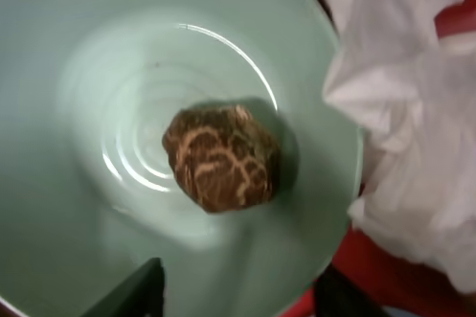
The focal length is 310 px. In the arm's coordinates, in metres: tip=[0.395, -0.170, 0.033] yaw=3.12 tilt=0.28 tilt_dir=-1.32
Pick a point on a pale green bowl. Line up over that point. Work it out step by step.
Pale green bowl: at (71, 67)
Where the gripper would land: (240, 257)
Offset right in the image: about -0.061 m
Offset up in the image: about 0.063 m
Image right, in the arm's axes = (cos(yaw), sin(yaw)) = (cos(3.12), sin(3.12)) = (-1.000, 0.022)
Image up, in the arm's axes = (-sin(yaw), cos(yaw)) = (-0.022, -1.000)
Move = offset right * image right + offset up * image up = -0.061 * (-1.000, 0.022) + 0.063 * (-0.022, -1.000) = (0.060, -0.064) m
New position = tip + move = (0.395, -0.170) + (0.060, -0.064) = (0.455, -0.234) m
Length of the move = sqrt(0.060^2 + (-0.064)^2) = 0.088 m
Lined up already (within 0.02 m)? 0.088 >= 0.02, so no
